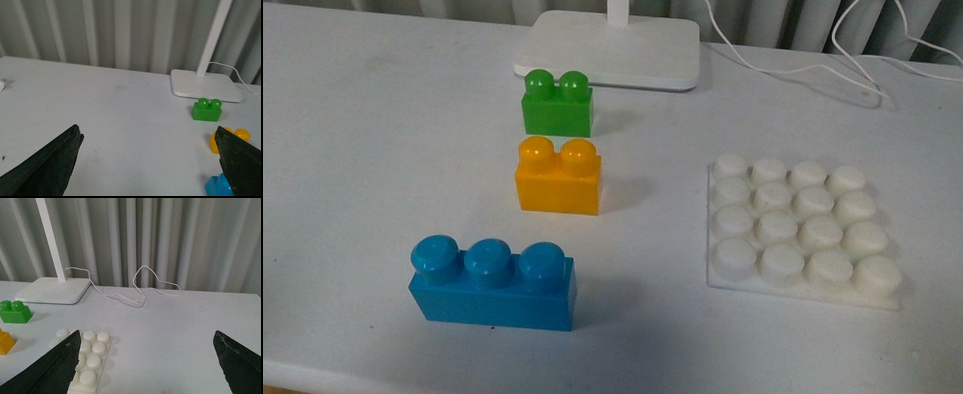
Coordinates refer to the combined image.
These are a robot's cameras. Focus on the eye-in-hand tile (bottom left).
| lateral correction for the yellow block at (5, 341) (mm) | left 273 |
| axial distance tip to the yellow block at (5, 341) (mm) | 170 |
